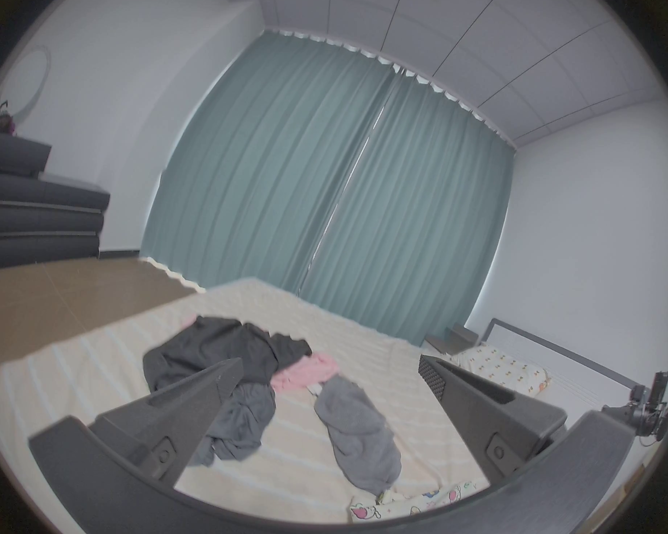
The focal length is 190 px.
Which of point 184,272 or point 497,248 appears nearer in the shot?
point 184,272

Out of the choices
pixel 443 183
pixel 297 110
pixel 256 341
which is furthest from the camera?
pixel 443 183

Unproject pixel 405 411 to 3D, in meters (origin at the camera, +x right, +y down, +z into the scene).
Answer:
(0.239, 0.477, 0.509)

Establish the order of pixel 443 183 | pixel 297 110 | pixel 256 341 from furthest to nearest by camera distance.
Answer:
pixel 443 183 > pixel 297 110 > pixel 256 341

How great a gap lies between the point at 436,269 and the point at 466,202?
2.377 ft

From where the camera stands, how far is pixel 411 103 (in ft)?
4.533

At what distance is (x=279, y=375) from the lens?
44.2 centimetres

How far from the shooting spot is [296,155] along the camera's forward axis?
1.389 m

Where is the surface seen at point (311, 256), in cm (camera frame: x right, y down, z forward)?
(-17.9, -8.0, 148.7)

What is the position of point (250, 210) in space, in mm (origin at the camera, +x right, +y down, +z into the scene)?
(-674, -456, 1410)

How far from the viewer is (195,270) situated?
1432mm

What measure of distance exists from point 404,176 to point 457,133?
86.3 centimetres

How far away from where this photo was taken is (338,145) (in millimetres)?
1403

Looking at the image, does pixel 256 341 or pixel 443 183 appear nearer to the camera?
pixel 256 341

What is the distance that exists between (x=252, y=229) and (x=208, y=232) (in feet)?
1.327

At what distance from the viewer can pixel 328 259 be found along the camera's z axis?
59.42 inches

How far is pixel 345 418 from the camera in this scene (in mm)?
349

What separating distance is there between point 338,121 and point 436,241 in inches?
53.51

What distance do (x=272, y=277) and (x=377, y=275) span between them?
2.865 ft

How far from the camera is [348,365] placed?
2.269 ft

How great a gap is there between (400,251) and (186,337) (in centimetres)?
153.4

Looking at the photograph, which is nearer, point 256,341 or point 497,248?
point 256,341

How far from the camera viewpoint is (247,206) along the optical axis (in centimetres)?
140.3
